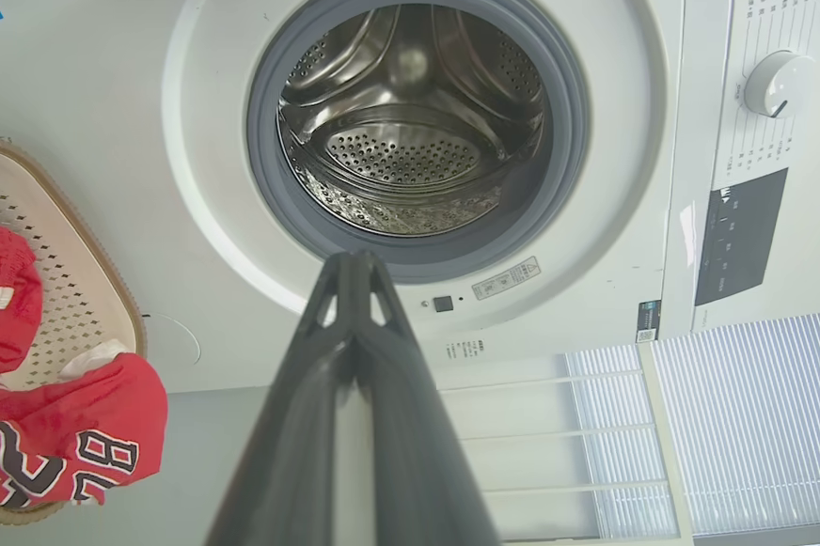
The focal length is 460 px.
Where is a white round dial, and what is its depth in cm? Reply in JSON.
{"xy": [779, 81], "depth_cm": 39.3}
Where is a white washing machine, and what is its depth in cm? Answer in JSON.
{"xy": [399, 100], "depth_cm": 82.6}
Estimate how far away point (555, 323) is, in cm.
55.5
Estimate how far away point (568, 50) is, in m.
0.41
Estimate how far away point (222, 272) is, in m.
0.56
